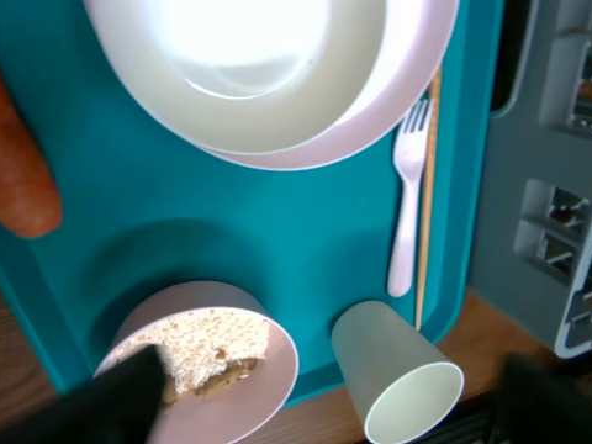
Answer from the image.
<question>Which gripper side, right or left, should face the white plastic fork at 412,131 for a sideways push, as the camera sees it?</question>
<answer>right</answer>
<question>If the white plastic fork at 412,131 were slid left in the camera's view with the gripper held still, would the two get closer?</question>
<answer>yes</answer>
<question>A stop to keep the thin wooden stick at 434,94 from being dragged toward the gripper should go on which side of the thin wooden stick at 434,94, left or right, in the camera's view?</question>
<answer>left</answer>
